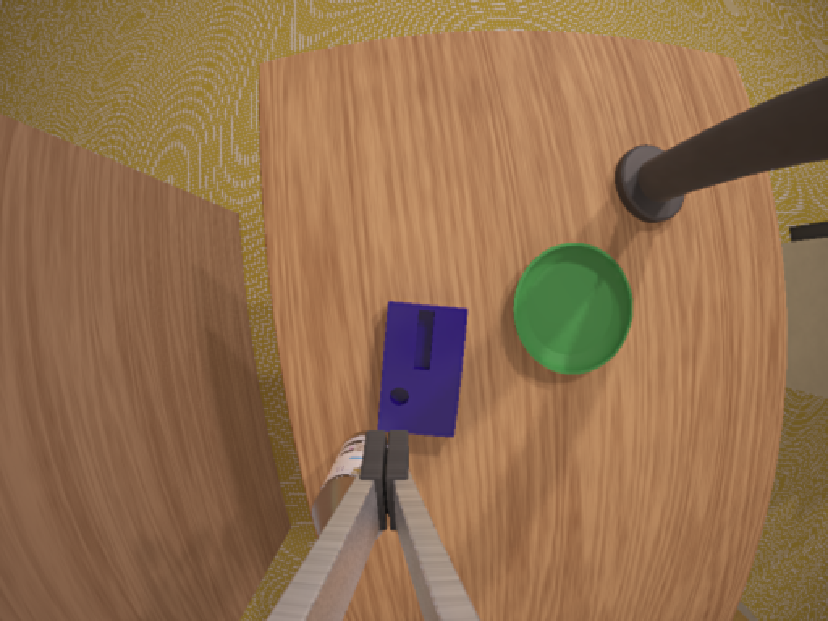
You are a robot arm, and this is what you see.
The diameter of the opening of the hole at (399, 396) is 1.8 cm.
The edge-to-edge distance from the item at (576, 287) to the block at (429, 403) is 4.6 cm.
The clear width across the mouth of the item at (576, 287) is 12.8 cm.
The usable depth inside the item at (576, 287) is 1.6 cm.
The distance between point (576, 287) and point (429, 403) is 19.4 cm.
